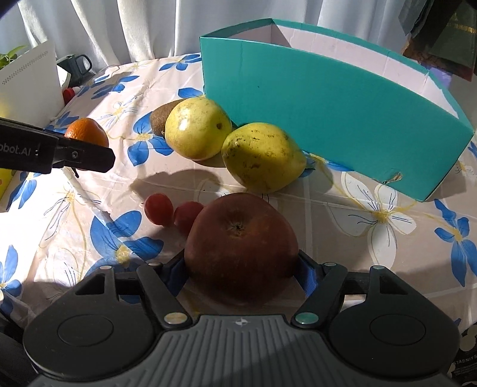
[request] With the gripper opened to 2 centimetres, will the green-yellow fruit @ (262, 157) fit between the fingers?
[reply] no
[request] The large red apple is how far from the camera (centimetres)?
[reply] 10.0
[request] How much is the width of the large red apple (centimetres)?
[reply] 5.9
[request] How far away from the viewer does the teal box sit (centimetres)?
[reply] 16.3
